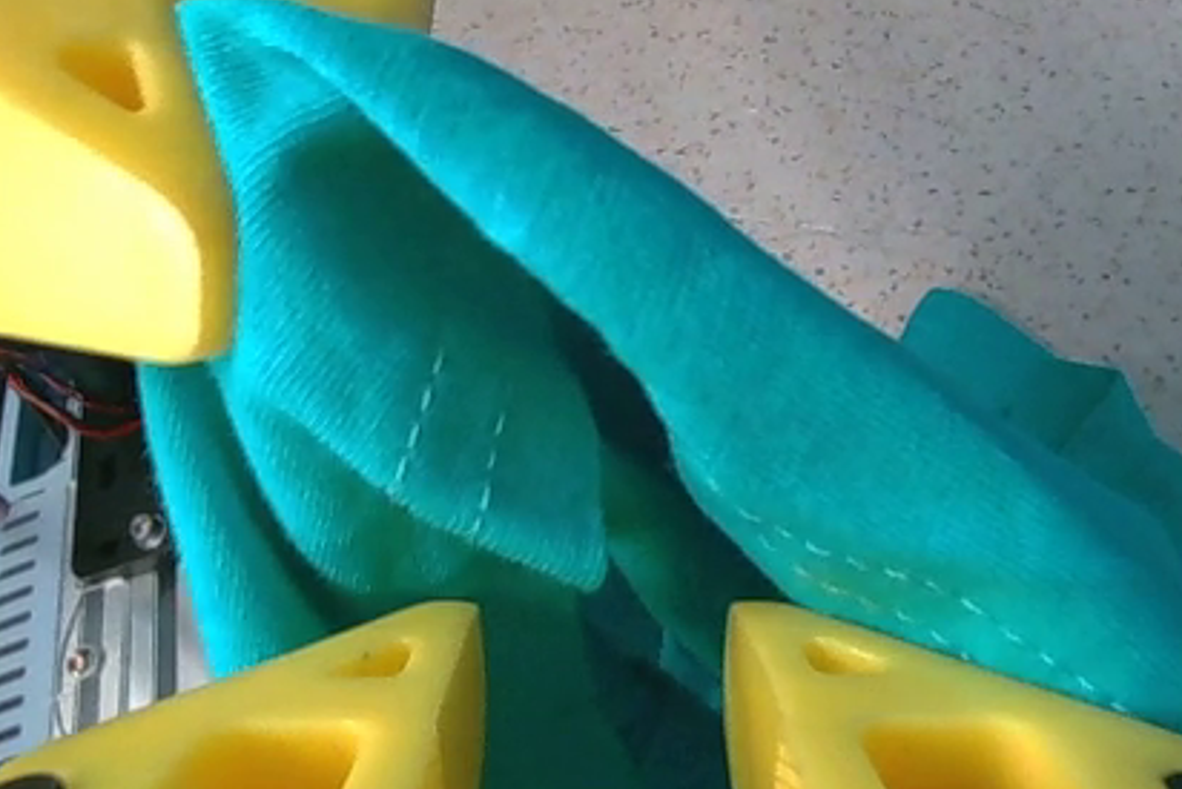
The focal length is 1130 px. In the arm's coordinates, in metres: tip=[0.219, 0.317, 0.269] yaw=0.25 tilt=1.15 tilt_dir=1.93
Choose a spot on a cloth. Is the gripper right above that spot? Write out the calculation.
Cloth: at (514, 385)
Going straight down, the gripper lands at: (603, 658)
Error right in the image ≈ 0.000 m
Error up in the image ≈ 0.012 m
Image right, in the arm's axes = (cos(yaw), sin(yaw)) = (cos(0.25), sin(0.25)) = (0.969, 0.247)
Image up, in the arm's axes = (-sin(yaw), cos(yaw)) = (-0.247, 0.969)
Move = error right * image right + error up * image up = 0.000 * (0.969, 0.247) + 0.012 * (-0.247, 0.969) = (-0.003, 0.012) m
Goal = tip + move = (0.219, 0.317) + (-0.003, 0.012) = (0.216, 0.329) m
Distance to move = sqrt((-0.003)^2 + 0.012^2) = 0.012 m
Lined up (within 0.02 m)? 0.012 < 0.02, so yes
